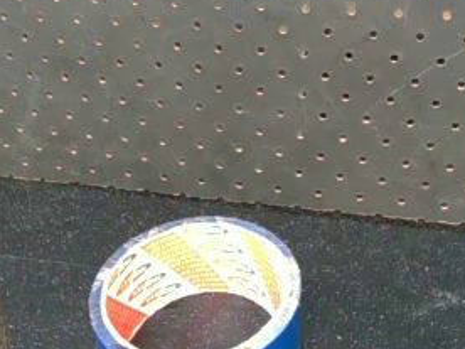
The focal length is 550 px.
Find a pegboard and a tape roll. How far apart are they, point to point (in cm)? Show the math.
Pegboard: pixel (448, 22), depth: about 29.6 cm
Tape roll: pixel (194, 299), depth: about 29.6 cm
Difference in the image plane: about 20.2 cm
Depth difference = 29.6 - 29.6 = 0.0 cm
Straight-line distance = sqrt(difference in the image plane^2 + depth difference^2) = sqrt(20.2^2 + 0.0^2) = 20.2 cm
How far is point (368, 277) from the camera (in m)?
0.306
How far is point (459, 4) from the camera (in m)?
0.292
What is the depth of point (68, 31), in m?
0.345
